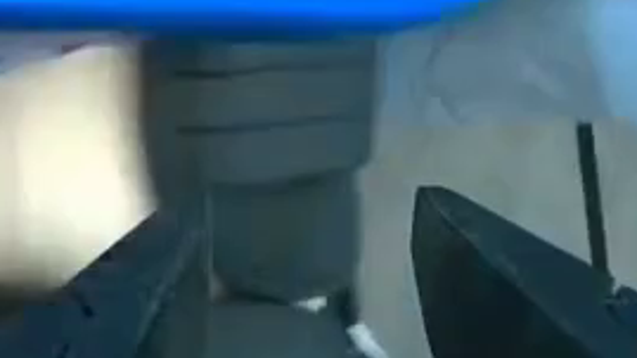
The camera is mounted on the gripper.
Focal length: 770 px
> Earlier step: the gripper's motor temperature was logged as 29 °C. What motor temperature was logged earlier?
29 °C
> How big is the depth gap between the surface at (349, 126) and the surface at (157, 288)? A rough figure will do. Say it as you would aloud.
Eleven inches.
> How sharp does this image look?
It's quite blurry.
> Tell me whether the surface at (612, 96) is closer to the camera than the surface at (202, 160).
Nope.
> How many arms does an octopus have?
Eight arms.
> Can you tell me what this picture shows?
A blurry close-up shows dark pointed gripper jaws at the bottom, a large dark grey ridged object between them, and a bright blue shape along the top edge.
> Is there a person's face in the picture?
No, there isn't.
